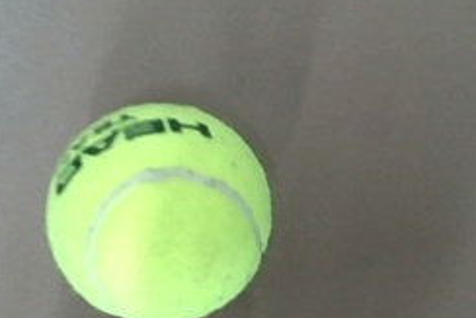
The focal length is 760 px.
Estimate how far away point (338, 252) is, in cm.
26.8
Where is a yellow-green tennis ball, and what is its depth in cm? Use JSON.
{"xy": [160, 194], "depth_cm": 20.4}
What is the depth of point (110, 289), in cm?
21.3
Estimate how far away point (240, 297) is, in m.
0.267
